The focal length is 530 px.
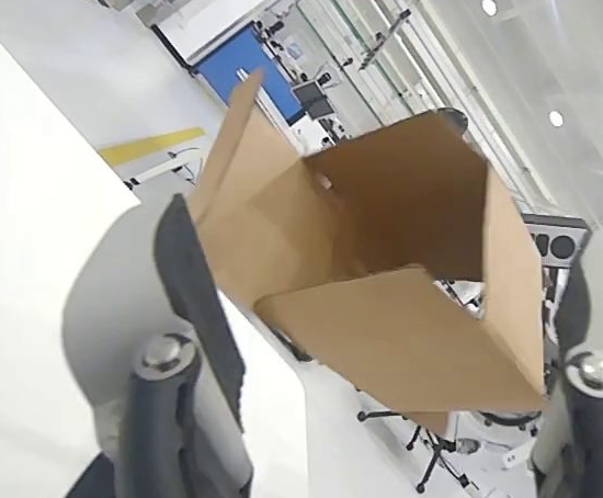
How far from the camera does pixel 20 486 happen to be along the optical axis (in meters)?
0.274

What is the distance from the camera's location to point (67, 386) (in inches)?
13.82

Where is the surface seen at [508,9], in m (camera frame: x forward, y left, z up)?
(4.876, -2.036, 2.393)

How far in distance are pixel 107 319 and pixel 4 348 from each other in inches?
10.81

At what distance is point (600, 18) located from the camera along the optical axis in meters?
4.075

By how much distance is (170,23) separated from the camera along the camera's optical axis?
477.1cm

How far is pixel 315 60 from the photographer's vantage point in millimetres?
5636

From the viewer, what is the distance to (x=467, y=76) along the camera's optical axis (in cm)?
550.0

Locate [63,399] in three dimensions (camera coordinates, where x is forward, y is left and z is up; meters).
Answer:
(0.340, 0.143, -0.091)

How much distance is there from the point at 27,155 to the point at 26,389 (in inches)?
10.42

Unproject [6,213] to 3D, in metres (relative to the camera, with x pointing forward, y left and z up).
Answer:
(0.418, 0.217, 0.027)

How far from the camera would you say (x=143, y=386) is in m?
0.087

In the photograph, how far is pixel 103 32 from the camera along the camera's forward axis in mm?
4080

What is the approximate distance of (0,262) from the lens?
0.378 metres

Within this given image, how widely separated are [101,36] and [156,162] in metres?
1.505
